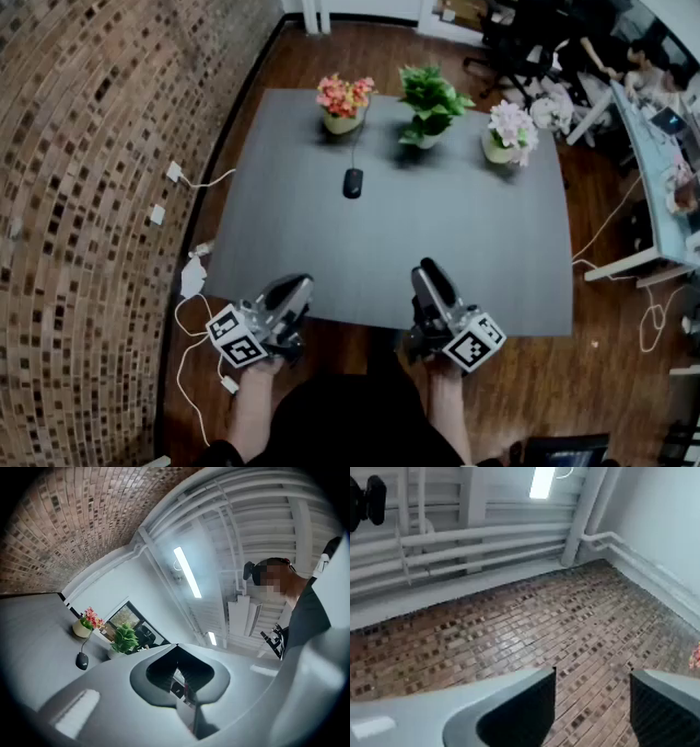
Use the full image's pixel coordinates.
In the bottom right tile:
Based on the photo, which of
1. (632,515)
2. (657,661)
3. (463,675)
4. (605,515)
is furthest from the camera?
(605,515)

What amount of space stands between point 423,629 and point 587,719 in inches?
53.71

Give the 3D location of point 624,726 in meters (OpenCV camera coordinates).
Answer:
(0.626, 0.879, 1.160)

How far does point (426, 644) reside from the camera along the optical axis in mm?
1483

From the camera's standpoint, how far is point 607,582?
7.710 feet

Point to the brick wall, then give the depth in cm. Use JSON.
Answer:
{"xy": [573, 637], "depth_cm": 168.6}

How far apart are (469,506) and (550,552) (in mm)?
1254

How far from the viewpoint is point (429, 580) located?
1.956 meters

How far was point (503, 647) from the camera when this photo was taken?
155.6cm

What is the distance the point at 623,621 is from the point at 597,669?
70.3cm

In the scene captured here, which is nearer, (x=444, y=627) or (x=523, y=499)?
(x=444, y=627)

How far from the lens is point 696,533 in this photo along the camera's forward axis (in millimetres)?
1456

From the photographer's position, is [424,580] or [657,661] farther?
[424,580]

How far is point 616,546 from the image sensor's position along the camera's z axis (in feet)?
7.528

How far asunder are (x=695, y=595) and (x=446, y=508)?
280.7 centimetres

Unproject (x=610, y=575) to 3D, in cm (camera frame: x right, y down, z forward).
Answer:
(116.3, -42.0, 245.4)

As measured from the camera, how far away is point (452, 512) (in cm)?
181.3

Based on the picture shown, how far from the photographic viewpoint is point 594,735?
1.131 meters
